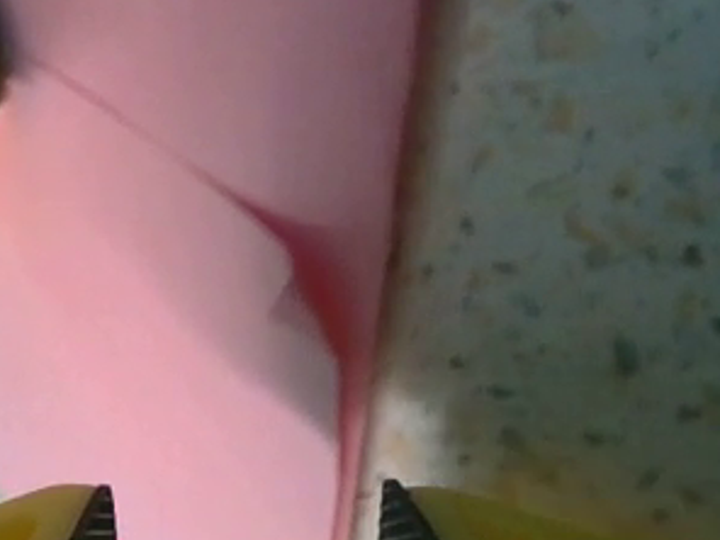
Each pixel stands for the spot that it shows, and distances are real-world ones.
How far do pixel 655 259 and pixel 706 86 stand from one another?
0.047ft

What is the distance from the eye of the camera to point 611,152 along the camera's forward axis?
74 millimetres

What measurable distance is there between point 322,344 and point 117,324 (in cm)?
3.6

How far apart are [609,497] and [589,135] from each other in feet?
0.110

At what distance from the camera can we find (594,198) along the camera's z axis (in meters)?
0.077

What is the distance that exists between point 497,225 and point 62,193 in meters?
0.063

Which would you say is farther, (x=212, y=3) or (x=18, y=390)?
(x=18, y=390)

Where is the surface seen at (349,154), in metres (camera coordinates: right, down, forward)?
(-0.001, -0.011, 0.090)

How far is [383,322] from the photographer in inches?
3.79

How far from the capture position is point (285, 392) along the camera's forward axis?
0.110 m

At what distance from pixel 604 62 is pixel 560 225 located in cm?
1.4

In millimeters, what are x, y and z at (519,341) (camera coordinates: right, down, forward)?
(14, 6, 87)

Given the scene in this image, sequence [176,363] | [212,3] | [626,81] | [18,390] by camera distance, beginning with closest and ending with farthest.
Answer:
[626,81] < [212,3] < [176,363] < [18,390]

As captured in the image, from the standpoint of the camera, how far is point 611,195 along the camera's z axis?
0.076 m

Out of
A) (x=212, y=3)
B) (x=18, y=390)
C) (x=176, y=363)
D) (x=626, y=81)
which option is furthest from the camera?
(x=18, y=390)

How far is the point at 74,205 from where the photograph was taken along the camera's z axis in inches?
4.73

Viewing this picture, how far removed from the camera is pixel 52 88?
0.370ft

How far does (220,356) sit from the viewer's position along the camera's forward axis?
0.377ft

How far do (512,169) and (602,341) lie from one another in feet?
0.053

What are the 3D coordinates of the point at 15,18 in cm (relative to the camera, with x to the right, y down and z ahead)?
(-4.2, -3.1, 11.1)

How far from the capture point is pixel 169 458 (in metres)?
0.132

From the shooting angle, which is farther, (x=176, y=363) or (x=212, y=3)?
(x=176, y=363)

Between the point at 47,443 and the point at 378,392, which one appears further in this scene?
the point at 47,443
